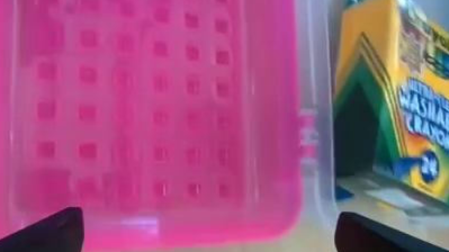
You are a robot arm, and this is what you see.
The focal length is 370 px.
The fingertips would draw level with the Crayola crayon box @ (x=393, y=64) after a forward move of 0.092 m.
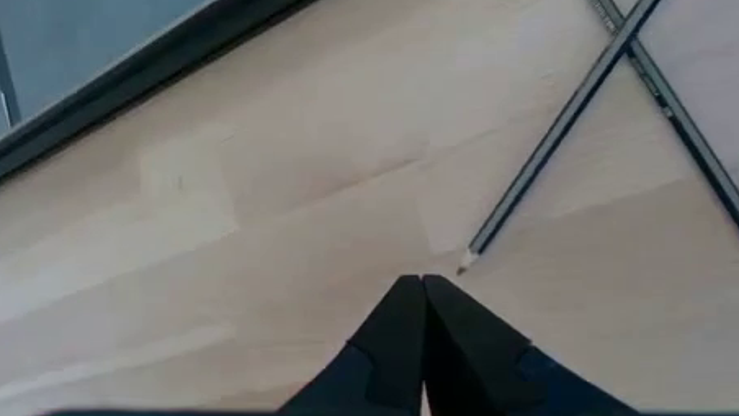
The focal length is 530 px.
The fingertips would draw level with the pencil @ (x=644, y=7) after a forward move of 0.127 m.
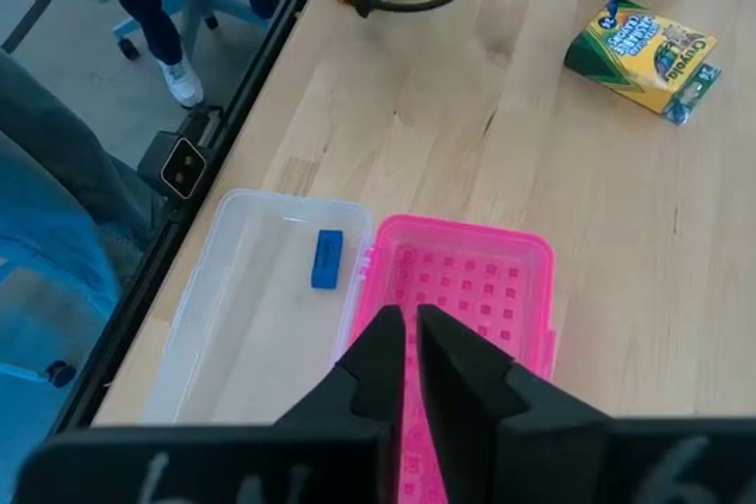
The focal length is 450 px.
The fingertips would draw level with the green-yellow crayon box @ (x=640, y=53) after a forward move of 0.328 m.
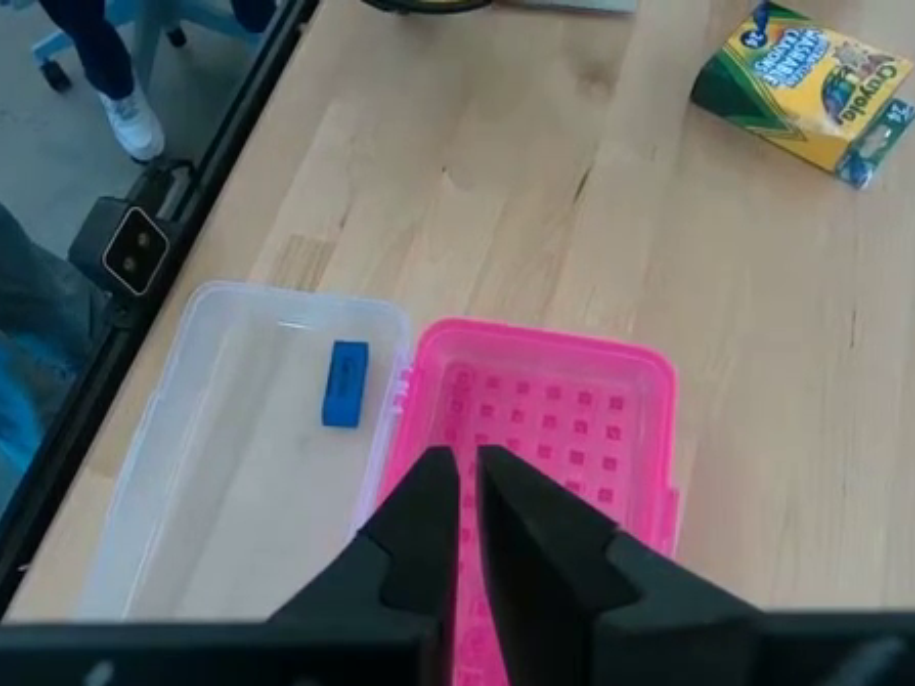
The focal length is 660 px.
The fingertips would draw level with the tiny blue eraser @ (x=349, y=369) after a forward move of 0.258 m.
